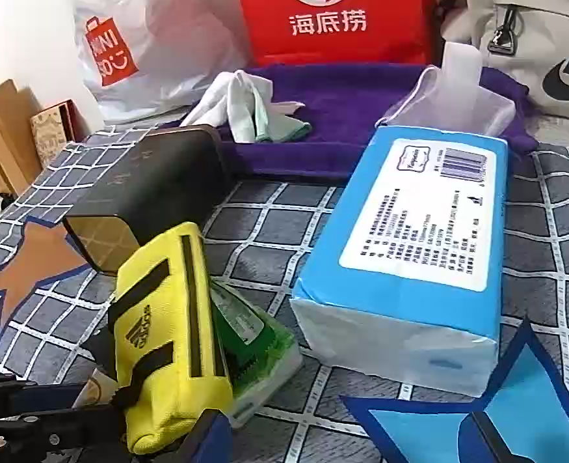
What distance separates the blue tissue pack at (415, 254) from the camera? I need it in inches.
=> 6.5
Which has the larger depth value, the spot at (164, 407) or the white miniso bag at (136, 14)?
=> white miniso bag at (136, 14)
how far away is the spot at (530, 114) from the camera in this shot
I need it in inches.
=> 14.9
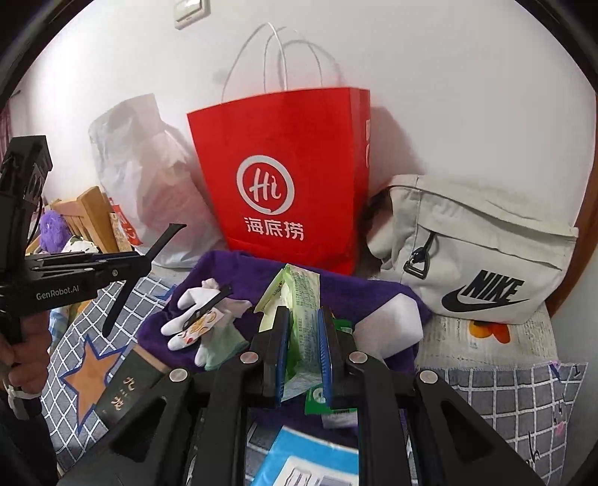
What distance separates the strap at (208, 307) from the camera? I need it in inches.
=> 10.9
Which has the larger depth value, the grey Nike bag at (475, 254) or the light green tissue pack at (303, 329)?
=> grey Nike bag
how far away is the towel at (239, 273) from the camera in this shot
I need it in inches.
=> 14.4
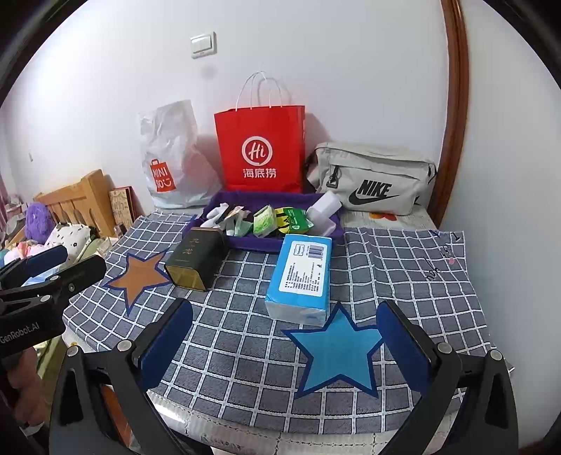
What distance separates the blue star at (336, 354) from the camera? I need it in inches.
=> 10.9
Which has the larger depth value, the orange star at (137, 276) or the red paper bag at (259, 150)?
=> red paper bag
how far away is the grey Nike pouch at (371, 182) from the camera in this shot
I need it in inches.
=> 20.7
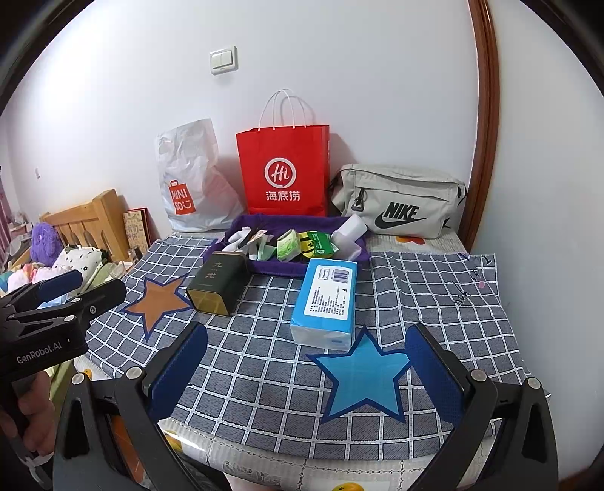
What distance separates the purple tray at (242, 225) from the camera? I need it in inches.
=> 25.1
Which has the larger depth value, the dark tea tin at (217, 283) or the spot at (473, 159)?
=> spot at (473, 159)
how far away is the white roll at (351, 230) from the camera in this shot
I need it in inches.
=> 20.5
